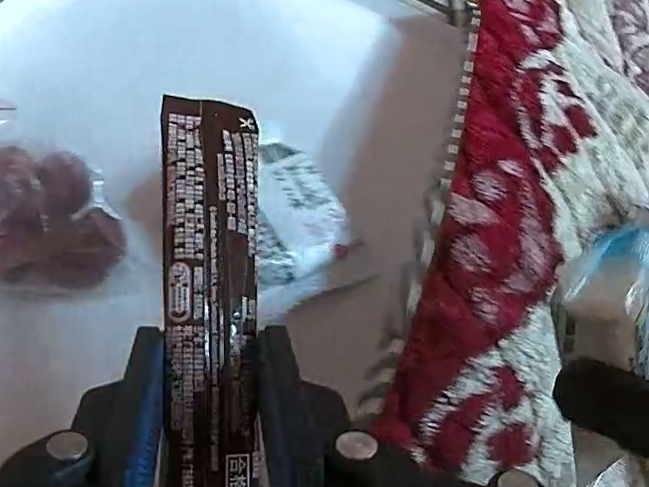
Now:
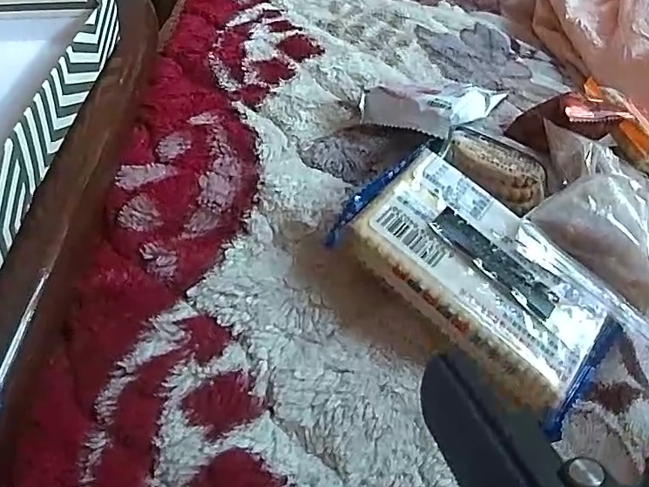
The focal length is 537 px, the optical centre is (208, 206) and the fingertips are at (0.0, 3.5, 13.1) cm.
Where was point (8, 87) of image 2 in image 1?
[359, 65]
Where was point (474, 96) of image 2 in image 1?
out of view
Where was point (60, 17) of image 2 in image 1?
[409, 5]
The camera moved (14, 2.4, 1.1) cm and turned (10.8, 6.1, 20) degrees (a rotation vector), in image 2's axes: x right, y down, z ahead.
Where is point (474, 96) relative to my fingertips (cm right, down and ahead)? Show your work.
Match in image 1: out of view, so can't triangulate
Estimated depth ≈ 24.5 cm
Right of the camera ≈ 13.5 cm
Down from the camera ≈ -5.6 cm
Offset = (right, down, depth) − fingertips = (13.5, -5.6, 24.5) − (0.0, 3.5, 13.1) = (13.5, -9.1, 11.4) cm
If I closed now, would that point be between the fingertips? no
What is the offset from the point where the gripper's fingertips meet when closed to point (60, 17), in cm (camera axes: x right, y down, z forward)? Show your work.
Match in image 1: (409, 5)
Lens distortion: too large to triangulate
Estimated depth ≈ 30.3 cm
Right of the camera ≈ -9.0 cm
Down from the camera ≈ -11.5 cm
Offset = (right, down, depth) − fingertips = (-9.0, -11.5, 30.3) − (0.0, 3.5, 13.1) = (-9.0, -15.0, 17.2) cm
If I closed now, would that point be between the fingertips? no
